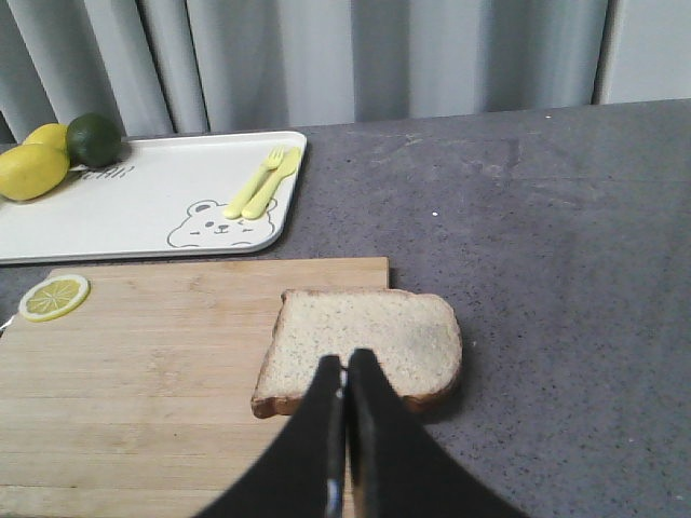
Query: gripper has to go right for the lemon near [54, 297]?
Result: no
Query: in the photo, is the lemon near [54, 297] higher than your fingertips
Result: Yes.
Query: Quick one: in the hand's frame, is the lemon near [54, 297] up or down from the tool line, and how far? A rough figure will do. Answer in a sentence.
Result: For the arm to point straight at the lemon near [54, 297], its up/down shift in the end effector's frame is 0.14 m down.
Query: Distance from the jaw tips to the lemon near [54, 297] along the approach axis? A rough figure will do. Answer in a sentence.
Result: Ignoring sideways offset, the lemon near [54, 297] is ahead of the fingertips along the gripper's axis by 0.33 m.
